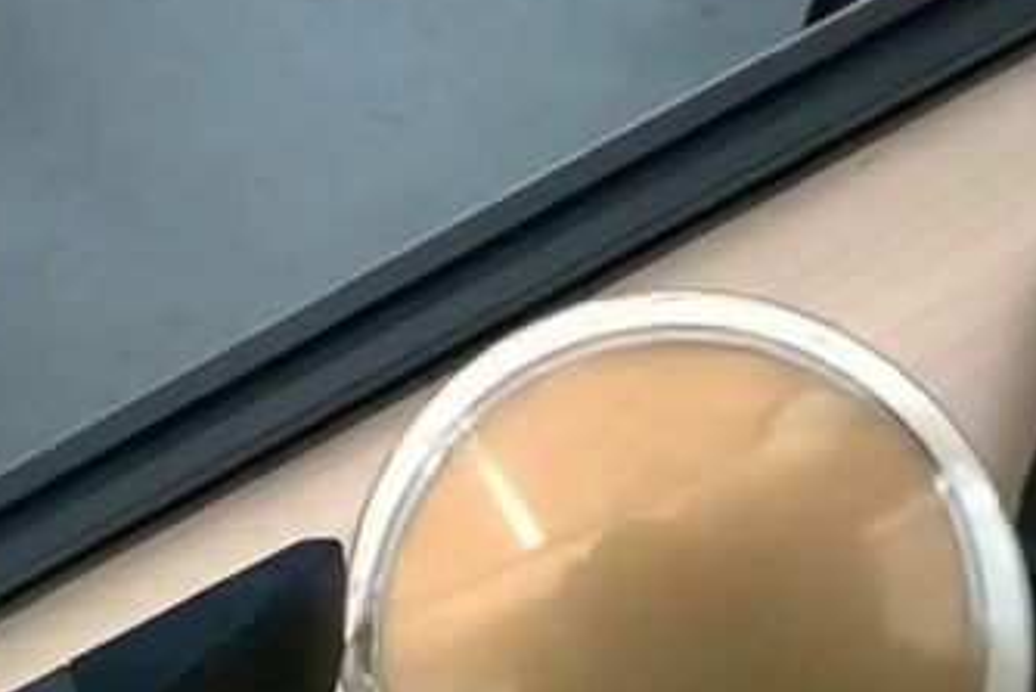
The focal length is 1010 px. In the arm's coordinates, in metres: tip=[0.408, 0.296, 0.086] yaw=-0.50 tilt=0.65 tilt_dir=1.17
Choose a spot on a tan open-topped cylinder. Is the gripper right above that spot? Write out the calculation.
Tan open-topped cylinder: at (687, 671)
Going straight down, the gripper lands at: (653, 597)
Gap right in the image ≈ 0.003 m
Gap up in the image ≈ -0.009 m
Image right, in the arm's axes = (cos(yaw), sin(yaw)) = (cos(-0.50), sin(-0.50)) = (0.878, -0.479)
Image up, in the arm's axes = (-sin(yaw), cos(yaw)) = (0.479, 0.878)
Move = gap right × image right + gap up × image up = 0.003 × (0.878, -0.479) + (-0.009) × (0.479, 0.878) = (-0.002, -0.009) m
Target = tip + move = (0.408, 0.296) + (-0.002, -0.009) = (0.406, 0.287) m
Distance to move = √((-0.002)² + (-0.009)²) = 0.009 m
Lined up (within 0.02 m)? 0.009 < 0.02, so yes
